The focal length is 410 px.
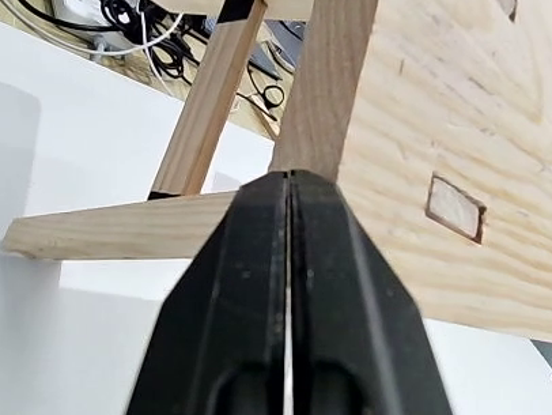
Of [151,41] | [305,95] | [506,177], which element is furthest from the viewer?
[151,41]

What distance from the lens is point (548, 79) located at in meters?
0.184

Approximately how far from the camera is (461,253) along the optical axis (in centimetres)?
13.8

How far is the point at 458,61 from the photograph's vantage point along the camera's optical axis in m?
0.131

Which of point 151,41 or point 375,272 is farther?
point 151,41

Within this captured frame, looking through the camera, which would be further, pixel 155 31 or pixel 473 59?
pixel 155 31

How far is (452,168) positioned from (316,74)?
0.186 feet

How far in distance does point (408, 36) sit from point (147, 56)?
0.515 metres

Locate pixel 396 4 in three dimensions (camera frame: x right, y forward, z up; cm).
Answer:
(3.3, 10.8, 5.6)

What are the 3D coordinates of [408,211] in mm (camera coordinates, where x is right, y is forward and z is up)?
(38, 118, -1)

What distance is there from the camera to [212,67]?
19.8 cm

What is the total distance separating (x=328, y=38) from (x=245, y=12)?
10.6cm

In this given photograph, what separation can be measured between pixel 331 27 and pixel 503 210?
10.1 centimetres

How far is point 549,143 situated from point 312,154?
0.489ft

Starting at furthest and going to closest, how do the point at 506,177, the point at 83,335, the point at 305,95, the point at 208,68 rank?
1. the point at 83,335
2. the point at 208,68
3. the point at 506,177
4. the point at 305,95

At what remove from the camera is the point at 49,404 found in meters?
0.219

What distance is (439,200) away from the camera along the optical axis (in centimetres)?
12.8

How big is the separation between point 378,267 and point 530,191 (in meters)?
0.147

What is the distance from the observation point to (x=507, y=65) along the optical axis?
155 mm

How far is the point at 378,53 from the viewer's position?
4.15 inches

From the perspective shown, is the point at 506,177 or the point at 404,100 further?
the point at 506,177

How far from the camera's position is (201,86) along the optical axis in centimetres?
19.7

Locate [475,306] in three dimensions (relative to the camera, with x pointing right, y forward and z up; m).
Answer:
(0.071, 0.146, -0.035)
